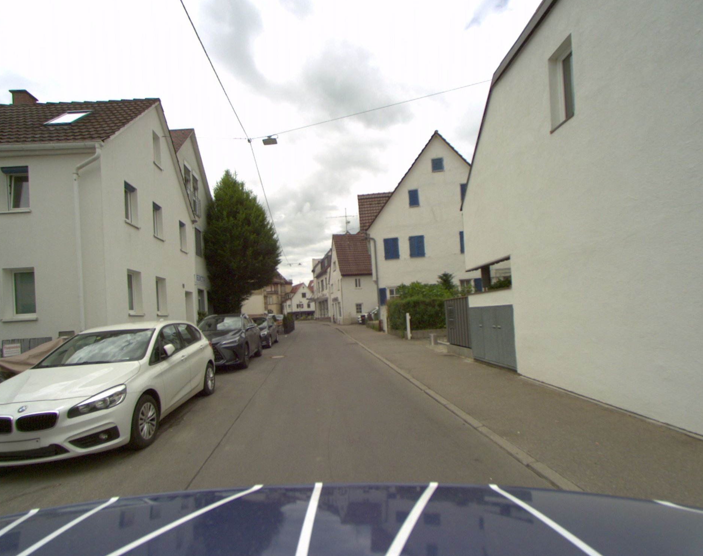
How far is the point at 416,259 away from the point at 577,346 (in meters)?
16.4

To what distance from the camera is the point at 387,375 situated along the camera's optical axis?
829 cm

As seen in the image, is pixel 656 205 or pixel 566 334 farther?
pixel 566 334

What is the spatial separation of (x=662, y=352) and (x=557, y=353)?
1.67 meters

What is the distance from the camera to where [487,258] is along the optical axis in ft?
24.9

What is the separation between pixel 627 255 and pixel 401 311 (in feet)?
38.2

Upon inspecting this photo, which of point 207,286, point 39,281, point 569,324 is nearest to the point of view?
point 569,324

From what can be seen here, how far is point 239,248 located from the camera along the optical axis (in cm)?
1966

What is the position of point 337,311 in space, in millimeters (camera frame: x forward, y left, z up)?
(38044, 1717, -3867)

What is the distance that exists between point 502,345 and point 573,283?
2.27 metres

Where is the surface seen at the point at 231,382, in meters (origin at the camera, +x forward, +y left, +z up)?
(8.16, 3.06, -2.64)

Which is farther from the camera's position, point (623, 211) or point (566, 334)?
point (566, 334)

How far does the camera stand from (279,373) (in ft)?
29.7

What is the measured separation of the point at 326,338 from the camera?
20.0 m

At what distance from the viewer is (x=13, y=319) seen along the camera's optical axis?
24.7 feet

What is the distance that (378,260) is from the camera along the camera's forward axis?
842 inches

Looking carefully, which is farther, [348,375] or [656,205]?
[348,375]

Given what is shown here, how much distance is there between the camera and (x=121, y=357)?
601 cm

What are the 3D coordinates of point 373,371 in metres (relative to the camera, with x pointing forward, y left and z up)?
(8.85, -0.53, -2.48)

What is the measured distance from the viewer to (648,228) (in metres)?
3.99

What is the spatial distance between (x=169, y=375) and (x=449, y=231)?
62.1 feet

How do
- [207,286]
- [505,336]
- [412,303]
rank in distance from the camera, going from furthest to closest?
1. [207,286]
2. [412,303]
3. [505,336]

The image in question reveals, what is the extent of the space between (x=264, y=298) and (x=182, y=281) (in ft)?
112
